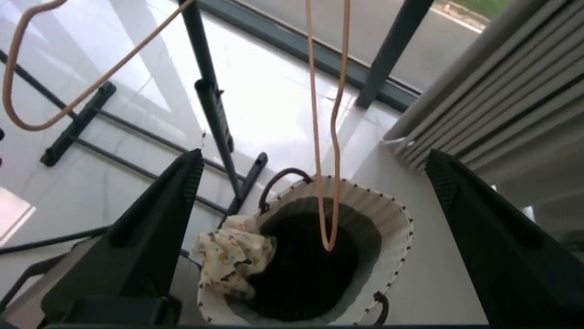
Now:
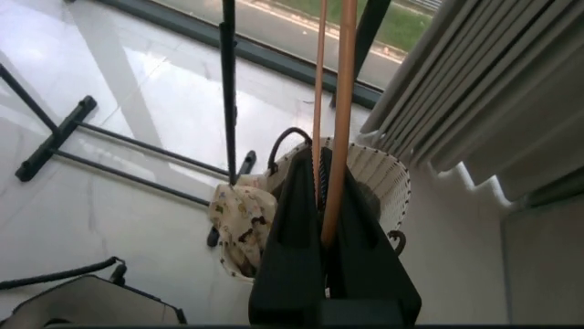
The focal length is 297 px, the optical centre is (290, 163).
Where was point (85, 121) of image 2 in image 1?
[104, 108]
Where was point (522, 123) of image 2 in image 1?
[575, 164]
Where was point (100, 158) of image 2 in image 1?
[117, 149]
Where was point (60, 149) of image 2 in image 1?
[80, 137]
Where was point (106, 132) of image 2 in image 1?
[123, 122]
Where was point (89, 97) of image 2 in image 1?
[109, 82]
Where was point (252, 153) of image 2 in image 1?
[263, 155]
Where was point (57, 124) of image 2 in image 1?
[78, 112]
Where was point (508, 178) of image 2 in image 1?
[543, 213]
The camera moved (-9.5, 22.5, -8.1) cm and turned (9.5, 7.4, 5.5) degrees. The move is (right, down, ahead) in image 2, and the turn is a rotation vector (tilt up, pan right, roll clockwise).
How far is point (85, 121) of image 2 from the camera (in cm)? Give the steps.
Same point in image 1: (104, 108)
Lens distortion: small
Without the rotation = (104, 108) rotated by (-9.5, -7.4, -5.5) degrees = (46, 176)
Disparity in y = 176 - 121 = 55 px
Pixels from centre = 176 - 163 = 13 px
Depth = (focal length * move down - pixels from centre * move ahead) / disparity = (297 * 22.5 - 13 * (-8.1)) / 55 = (6682.5 - (-105.3)) / 55 = 6787.8 / 55 = 123.4 cm
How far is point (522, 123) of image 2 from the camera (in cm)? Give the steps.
Same point in image 1: (575, 164)
Lens distortion: small
Without the rotation = (575, 164) rotated by (-9.5, -7.4, -5.5) degrees = (512, 188)
Disparity in y = 188 - 123 = 65 px
Pixels from centre = 188 - 163 = 25 px
Depth = (focal length * move down - pixels from centre * move ahead) / disparity = (297 * 22.5 - 25 * (-8.1)) / 65 = (6682.5 - (-202.5)) / 65 = 6885 / 65 = 105.9 cm
